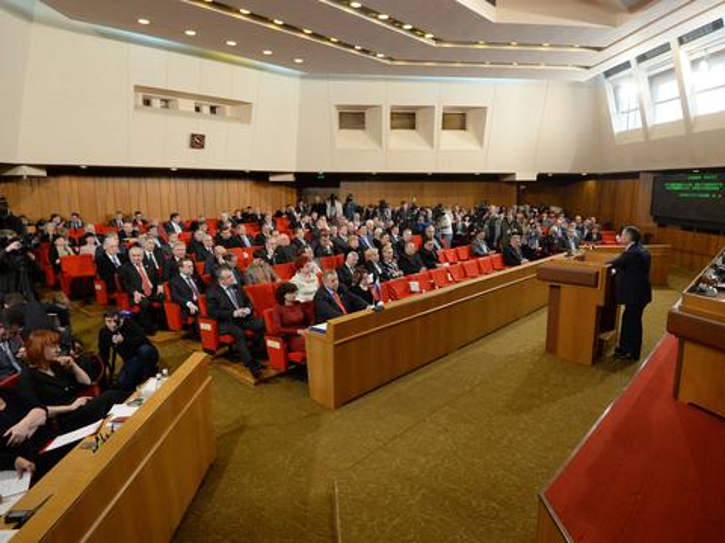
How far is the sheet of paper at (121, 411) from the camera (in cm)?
259.2
